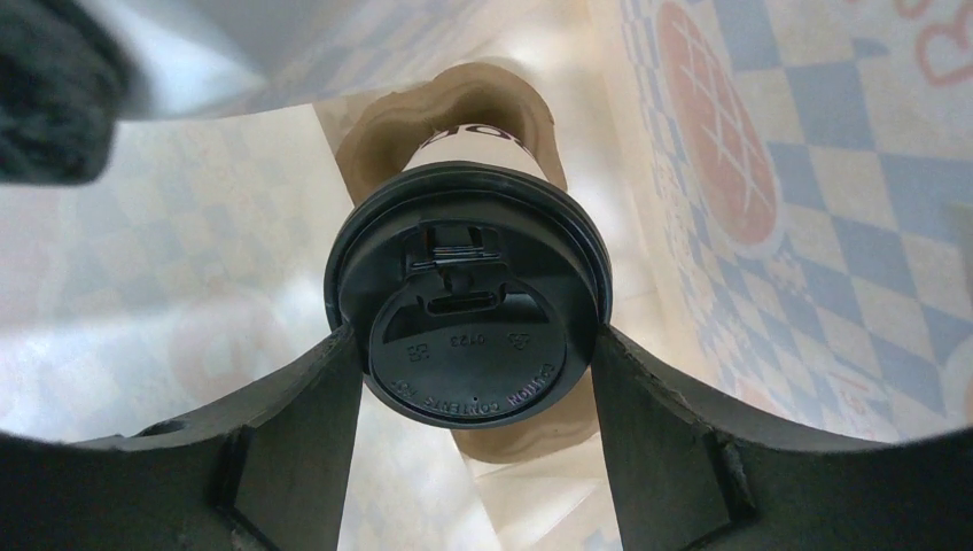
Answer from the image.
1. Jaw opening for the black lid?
3.2 inches.
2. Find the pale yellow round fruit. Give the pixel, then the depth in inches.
Pale yellow round fruit not found.
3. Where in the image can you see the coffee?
(465, 224)
